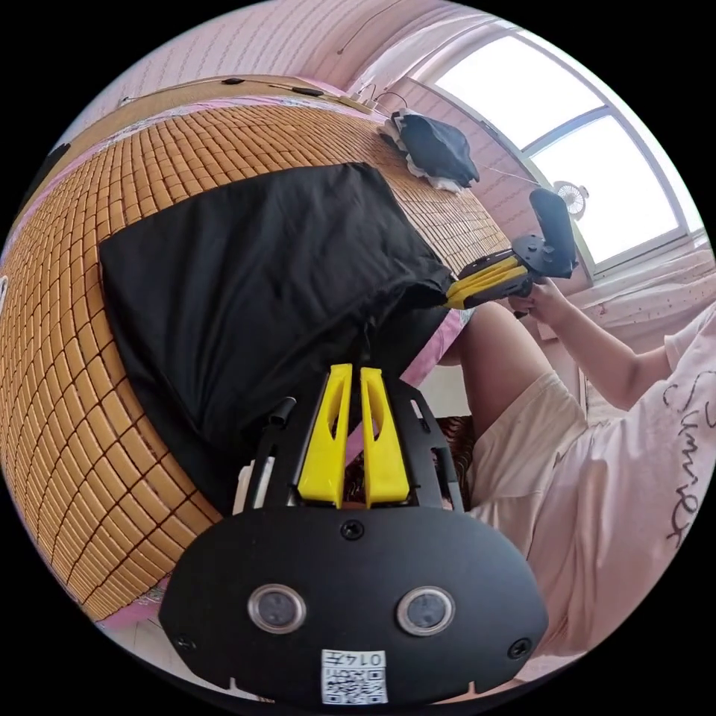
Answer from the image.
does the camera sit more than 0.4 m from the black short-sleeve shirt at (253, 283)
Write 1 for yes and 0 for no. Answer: 0
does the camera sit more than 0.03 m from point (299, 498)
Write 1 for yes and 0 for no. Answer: 1
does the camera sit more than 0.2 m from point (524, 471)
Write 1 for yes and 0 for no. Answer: 1
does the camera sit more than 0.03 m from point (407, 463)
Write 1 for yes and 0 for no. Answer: 1
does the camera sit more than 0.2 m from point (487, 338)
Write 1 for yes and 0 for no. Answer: 1
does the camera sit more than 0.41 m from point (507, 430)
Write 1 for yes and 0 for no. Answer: 0
